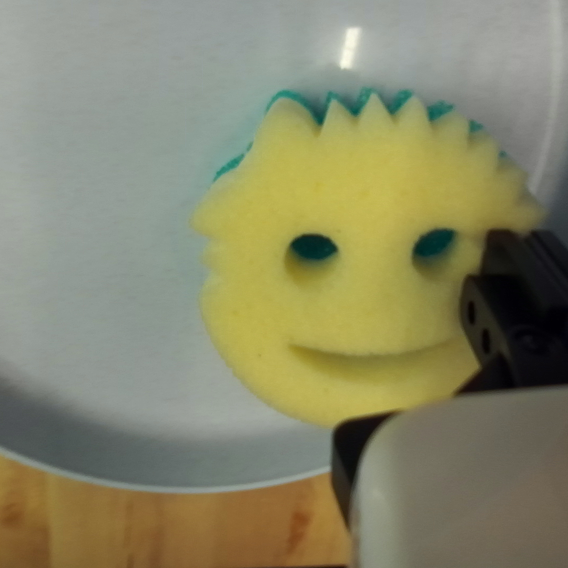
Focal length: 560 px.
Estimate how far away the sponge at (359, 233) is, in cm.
15.8
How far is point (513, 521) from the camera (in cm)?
6.3
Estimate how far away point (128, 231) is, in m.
0.184
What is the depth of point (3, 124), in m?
0.164
